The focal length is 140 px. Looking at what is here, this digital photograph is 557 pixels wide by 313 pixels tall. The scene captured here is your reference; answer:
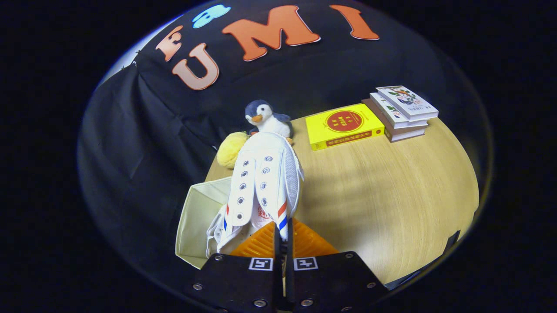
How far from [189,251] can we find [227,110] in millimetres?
836

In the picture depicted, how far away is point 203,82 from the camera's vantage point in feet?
1.970

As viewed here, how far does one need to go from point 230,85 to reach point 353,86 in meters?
0.613

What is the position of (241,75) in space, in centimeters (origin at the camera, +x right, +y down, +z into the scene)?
(-20.3, -49.2, 55.9)

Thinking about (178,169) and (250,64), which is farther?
(178,169)

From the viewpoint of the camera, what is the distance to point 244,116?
79.7 centimetres

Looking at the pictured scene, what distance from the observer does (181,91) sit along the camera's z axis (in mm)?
652

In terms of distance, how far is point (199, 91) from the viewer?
66.0 centimetres

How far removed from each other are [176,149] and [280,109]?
0.832 metres

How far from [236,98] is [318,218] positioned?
0.757 meters

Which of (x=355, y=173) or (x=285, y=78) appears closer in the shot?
(x=355, y=173)

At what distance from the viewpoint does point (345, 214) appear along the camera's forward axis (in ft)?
0.960

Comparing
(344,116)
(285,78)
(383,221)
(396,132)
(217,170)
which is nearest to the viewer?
(383,221)

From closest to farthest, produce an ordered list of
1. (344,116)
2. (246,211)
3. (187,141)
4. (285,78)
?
(246,211) → (344,116) → (285,78) → (187,141)

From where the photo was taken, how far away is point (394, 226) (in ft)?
0.695

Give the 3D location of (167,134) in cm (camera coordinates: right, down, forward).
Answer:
(-85.2, -23.1, 78.4)

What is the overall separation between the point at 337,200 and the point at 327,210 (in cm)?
3.9

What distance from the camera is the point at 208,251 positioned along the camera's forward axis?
300 millimetres

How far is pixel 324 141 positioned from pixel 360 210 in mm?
264

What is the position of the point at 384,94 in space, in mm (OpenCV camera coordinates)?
(404, -309, 401)

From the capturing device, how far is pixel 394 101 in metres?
0.344

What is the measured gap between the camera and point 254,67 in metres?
0.517
